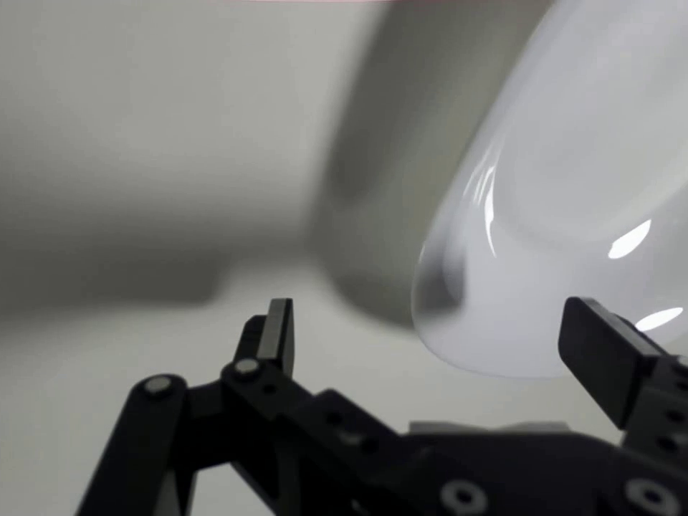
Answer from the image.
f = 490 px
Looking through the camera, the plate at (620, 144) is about nineteen centimetres away.
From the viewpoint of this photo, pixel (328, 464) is eight centimetres away.
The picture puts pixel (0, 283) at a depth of fourteen centimetres.
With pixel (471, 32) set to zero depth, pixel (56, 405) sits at three centimetres.
